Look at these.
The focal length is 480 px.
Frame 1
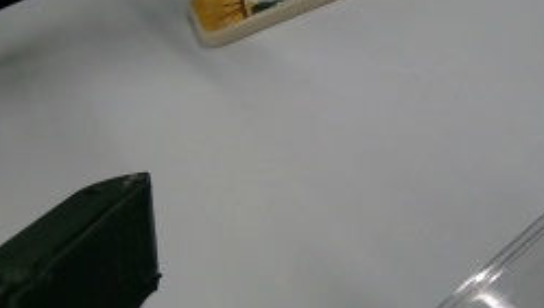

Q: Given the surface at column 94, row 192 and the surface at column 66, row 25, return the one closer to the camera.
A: surface at column 94, row 192
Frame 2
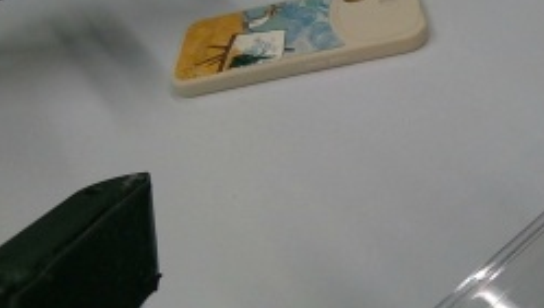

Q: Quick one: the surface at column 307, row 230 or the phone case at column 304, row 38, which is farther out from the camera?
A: phone case at column 304, row 38
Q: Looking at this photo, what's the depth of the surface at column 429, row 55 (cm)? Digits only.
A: 27.5
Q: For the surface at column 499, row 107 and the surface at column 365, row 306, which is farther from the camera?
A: surface at column 499, row 107
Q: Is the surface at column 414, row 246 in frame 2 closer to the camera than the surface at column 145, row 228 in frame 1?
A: No
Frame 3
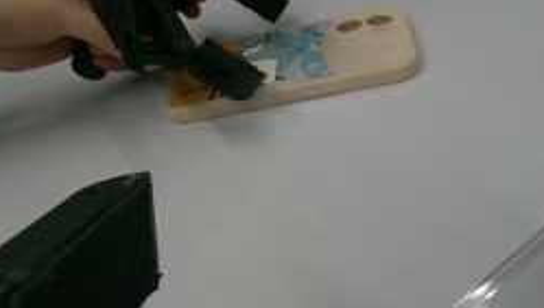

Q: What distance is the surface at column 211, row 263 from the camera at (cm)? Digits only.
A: 23.3
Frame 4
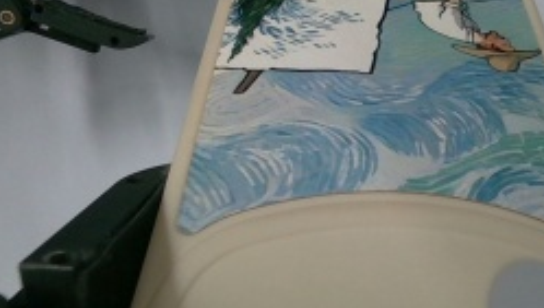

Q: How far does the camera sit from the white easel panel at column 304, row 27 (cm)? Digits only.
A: 9.9
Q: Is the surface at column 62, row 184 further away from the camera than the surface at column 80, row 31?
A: Yes
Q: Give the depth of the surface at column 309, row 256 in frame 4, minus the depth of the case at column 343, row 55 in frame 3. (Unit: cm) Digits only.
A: -23.6
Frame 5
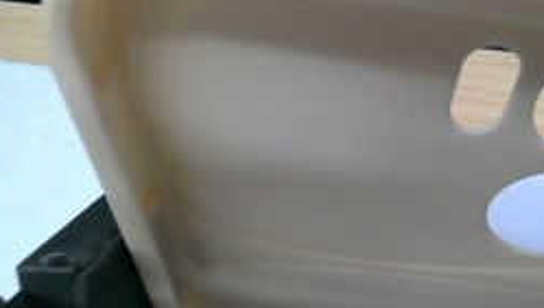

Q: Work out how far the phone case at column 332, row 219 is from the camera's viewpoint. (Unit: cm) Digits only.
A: 7.3
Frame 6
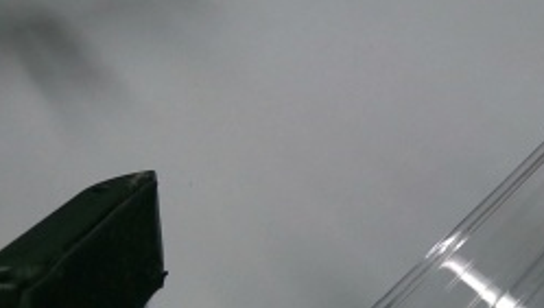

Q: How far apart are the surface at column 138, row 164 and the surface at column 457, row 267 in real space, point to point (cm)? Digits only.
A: 17.1
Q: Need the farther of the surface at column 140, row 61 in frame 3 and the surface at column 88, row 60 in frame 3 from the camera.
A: surface at column 88, row 60 in frame 3
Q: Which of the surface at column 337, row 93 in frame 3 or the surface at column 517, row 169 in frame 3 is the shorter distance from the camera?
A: surface at column 517, row 169 in frame 3
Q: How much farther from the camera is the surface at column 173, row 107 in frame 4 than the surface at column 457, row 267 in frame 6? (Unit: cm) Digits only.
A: 5.1
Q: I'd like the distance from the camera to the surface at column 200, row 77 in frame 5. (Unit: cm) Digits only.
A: 6.3
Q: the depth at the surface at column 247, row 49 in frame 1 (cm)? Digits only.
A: 34.7
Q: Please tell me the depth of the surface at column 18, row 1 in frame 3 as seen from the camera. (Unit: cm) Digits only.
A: 29.5
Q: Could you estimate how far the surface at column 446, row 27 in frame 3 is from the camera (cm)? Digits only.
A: 30.9
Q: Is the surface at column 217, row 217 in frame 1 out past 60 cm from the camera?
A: No
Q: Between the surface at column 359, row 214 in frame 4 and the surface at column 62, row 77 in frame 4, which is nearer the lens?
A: surface at column 359, row 214 in frame 4
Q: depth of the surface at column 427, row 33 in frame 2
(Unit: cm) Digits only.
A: 28.2
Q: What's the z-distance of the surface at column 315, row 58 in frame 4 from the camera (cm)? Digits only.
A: 9.4
